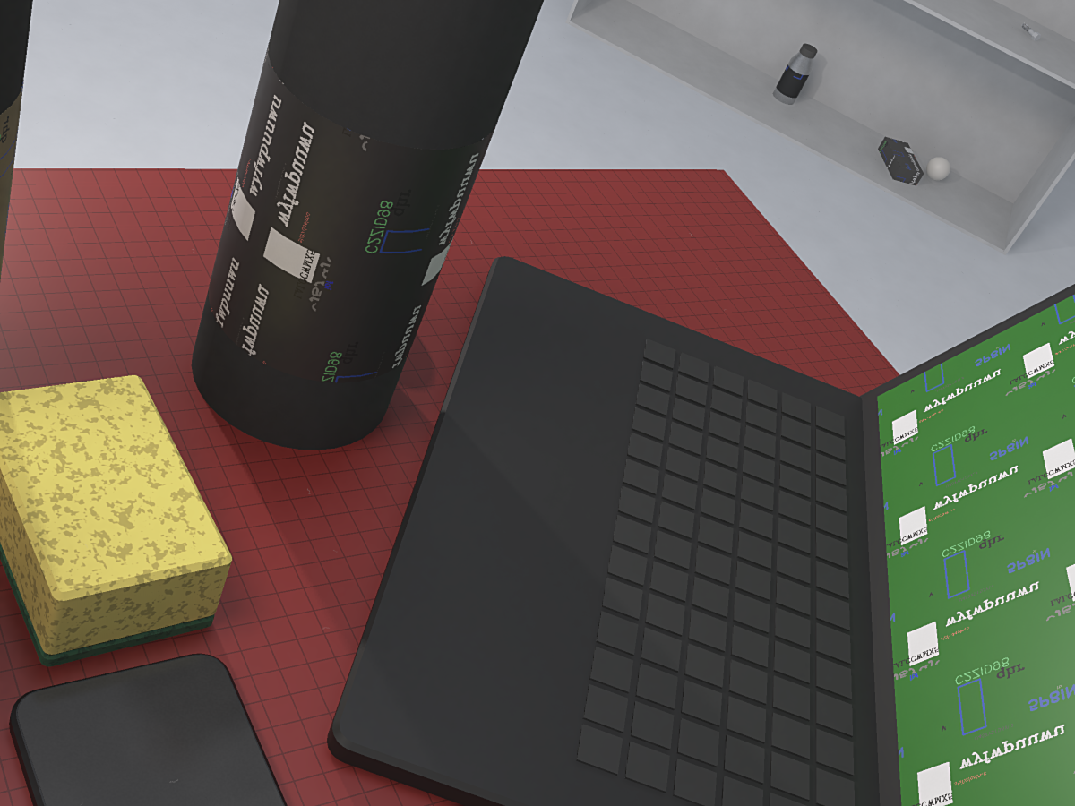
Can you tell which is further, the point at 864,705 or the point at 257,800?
the point at 864,705

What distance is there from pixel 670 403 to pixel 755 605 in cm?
12.3

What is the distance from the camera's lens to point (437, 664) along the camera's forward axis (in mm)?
496

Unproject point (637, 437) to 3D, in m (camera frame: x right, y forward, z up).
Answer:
(0.047, 0.630, -0.016)

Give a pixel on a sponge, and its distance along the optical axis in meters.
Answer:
[102, 521], 0.457 meters

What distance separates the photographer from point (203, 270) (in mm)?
629

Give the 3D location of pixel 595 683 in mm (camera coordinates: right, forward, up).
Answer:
(22, 516, -107)

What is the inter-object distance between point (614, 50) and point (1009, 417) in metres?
1.947

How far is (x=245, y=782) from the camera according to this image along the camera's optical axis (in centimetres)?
44.0

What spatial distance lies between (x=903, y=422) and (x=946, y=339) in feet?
4.974

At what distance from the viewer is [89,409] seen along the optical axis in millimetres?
490

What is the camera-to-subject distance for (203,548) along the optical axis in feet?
1.520

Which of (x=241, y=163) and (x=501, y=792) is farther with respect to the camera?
(x=241, y=163)

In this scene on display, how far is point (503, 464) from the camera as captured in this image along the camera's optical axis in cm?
58.7

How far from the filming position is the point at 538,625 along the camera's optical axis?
0.527 meters

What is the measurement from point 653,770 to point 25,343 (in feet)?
1.003

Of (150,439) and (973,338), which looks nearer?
(150,439)

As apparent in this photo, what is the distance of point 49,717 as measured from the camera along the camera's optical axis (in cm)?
43.3
